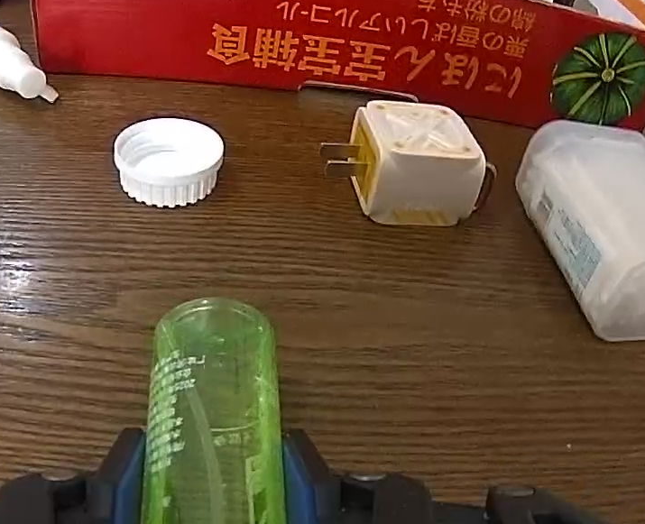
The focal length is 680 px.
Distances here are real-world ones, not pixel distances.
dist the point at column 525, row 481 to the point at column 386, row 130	135 millimeters
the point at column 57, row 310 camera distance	201 millimeters
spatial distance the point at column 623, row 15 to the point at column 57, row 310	354 millimeters
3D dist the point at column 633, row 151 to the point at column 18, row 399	248 millimeters
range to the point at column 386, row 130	251 millimeters
